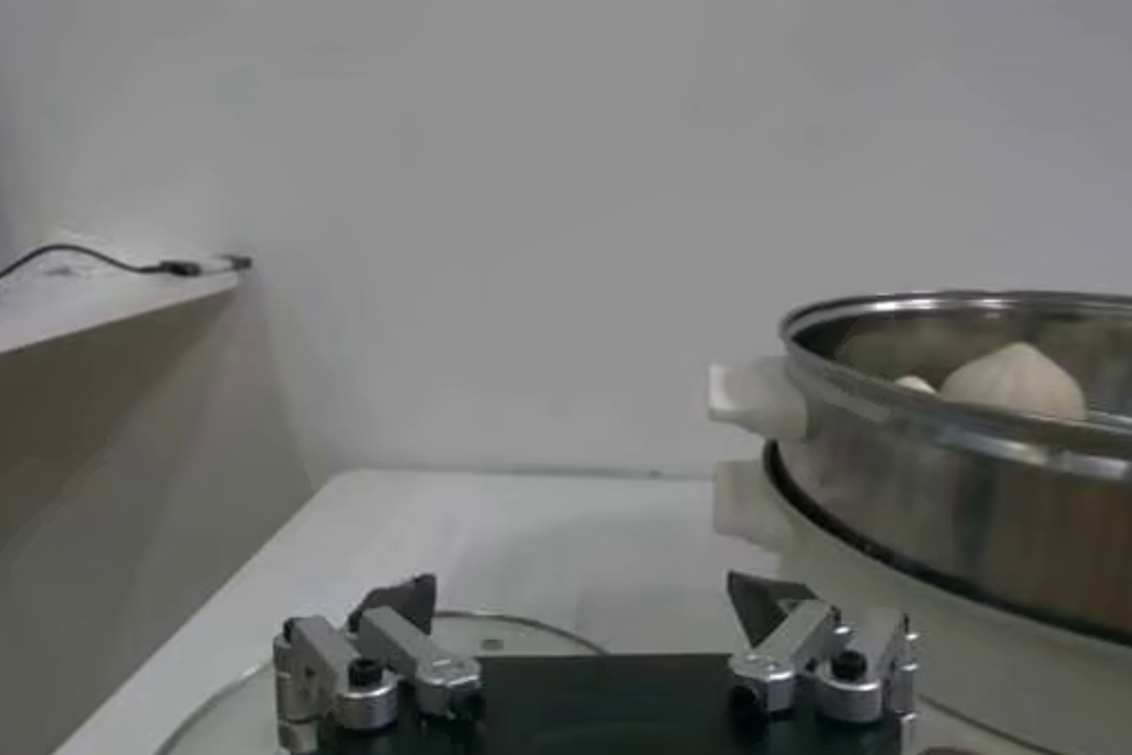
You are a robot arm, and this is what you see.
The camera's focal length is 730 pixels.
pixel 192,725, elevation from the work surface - 0 cm
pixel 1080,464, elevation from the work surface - 21 cm
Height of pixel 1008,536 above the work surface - 18 cm
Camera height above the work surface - 30 cm
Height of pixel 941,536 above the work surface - 17 cm
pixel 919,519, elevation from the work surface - 17 cm
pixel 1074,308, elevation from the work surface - 21 cm
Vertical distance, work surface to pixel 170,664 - 0 cm
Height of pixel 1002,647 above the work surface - 13 cm
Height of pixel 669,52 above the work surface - 39 cm
